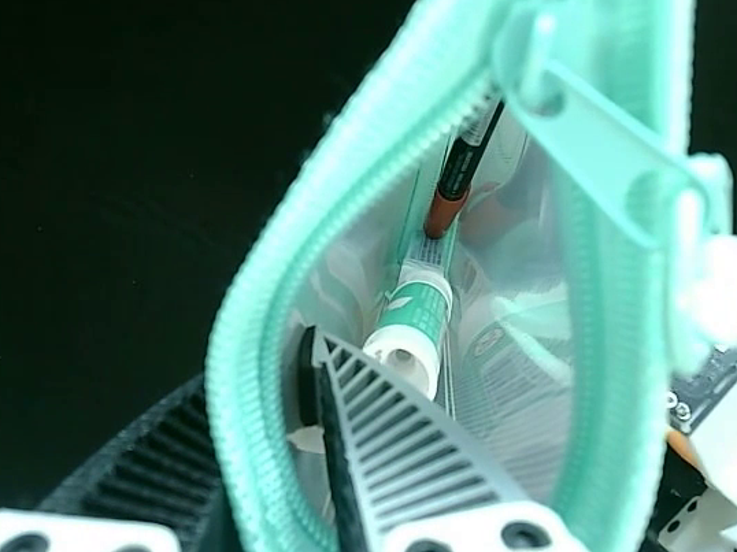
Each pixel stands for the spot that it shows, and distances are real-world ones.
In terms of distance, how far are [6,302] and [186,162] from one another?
0.088m

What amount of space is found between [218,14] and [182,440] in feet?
0.565

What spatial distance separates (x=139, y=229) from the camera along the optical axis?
0.231 m

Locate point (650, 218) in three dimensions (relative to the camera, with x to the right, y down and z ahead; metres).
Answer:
(0.041, -0.008, 0.094)

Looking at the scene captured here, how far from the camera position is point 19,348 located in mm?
237

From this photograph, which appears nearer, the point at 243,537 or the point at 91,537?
the point at 91,537

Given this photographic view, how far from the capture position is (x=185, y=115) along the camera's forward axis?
22.4 cm

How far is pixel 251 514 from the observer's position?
0.099 metres

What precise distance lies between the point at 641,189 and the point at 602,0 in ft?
0.089

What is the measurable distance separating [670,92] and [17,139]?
0.718ft

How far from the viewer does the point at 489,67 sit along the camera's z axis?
0.088m

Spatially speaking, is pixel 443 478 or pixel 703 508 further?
pixel 703 508

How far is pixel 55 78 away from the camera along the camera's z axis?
21.9 cm

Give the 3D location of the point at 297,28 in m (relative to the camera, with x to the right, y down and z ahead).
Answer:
(-0.025, -0.089, 0.221)

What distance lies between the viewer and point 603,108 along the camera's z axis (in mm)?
88

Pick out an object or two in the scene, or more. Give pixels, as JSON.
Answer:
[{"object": "teal-capped tube", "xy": [410, 325]}, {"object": "dark pen", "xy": [455, 180]}]

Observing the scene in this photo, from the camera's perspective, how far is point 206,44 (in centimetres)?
22.0

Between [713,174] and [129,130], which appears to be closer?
[713,174]
